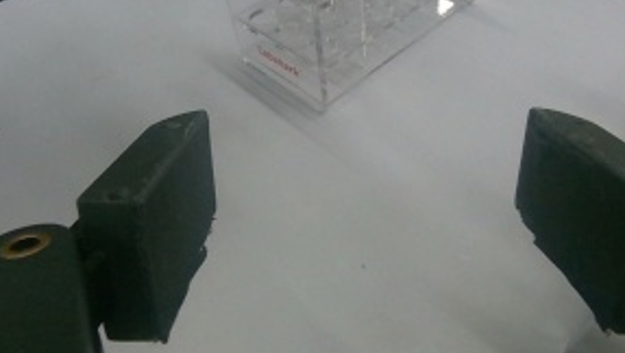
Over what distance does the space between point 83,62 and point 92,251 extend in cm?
29.6

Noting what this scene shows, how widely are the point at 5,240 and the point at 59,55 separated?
0.308 meters

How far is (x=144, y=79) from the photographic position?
0.310 m

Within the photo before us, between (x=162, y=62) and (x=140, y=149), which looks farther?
(x=162, y=62)

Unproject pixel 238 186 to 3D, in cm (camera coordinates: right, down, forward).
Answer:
(-3.8, 0.5, 24.8)

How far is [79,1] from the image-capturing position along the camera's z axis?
1.237ft

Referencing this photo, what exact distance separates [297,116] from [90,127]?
0.124 meters

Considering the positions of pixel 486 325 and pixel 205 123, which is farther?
pixel 486 325

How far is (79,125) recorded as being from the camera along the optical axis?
0.287 metres

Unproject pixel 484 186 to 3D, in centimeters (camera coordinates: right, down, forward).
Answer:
(8.6, 0.5, 23.4)

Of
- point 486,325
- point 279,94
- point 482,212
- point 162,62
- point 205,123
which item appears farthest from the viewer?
point 162,62

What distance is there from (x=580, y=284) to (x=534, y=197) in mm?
19

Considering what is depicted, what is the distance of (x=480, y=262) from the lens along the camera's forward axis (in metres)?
0.210

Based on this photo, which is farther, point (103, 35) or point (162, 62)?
point (103, 35)

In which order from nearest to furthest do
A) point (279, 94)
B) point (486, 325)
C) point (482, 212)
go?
point (486, 325)
point (482, 212)
point (279, 94)

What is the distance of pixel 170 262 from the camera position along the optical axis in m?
0.080

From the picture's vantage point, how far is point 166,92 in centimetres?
30.0

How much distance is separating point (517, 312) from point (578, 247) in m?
0.126

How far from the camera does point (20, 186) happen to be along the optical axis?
261 mm

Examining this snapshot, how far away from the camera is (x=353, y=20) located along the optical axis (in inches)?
10.03

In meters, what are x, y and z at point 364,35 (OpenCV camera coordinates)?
(0.031, -0.082, 0.270)

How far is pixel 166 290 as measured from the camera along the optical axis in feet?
0.256

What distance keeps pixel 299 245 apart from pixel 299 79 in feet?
0.326
